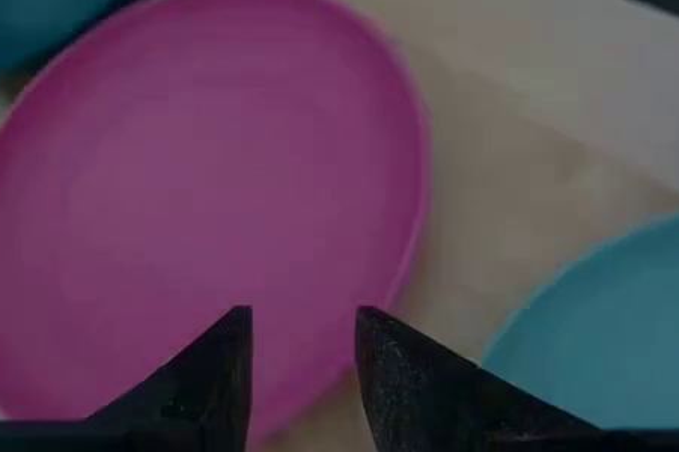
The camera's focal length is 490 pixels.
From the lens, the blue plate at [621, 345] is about 5.5 inches away.
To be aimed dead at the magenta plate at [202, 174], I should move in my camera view up.
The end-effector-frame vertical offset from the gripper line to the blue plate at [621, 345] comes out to 0.7 inches down.
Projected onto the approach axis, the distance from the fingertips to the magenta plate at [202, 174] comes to 4.2 inches.
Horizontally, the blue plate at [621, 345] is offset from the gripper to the right.
